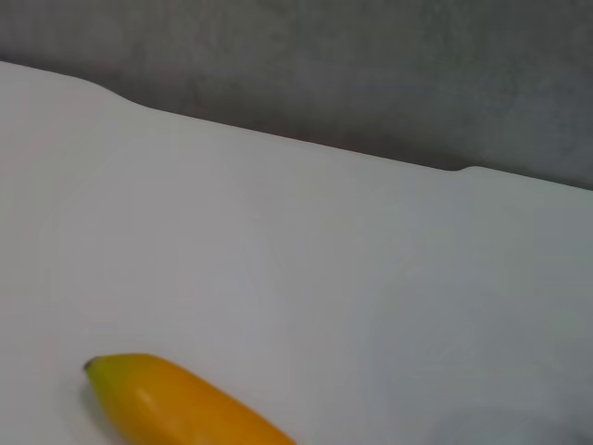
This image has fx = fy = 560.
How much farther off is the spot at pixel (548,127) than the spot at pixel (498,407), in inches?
Around 9.7 inches

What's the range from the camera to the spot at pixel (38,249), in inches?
Around 12.4 inches

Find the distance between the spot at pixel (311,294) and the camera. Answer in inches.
Around 14.1 inches

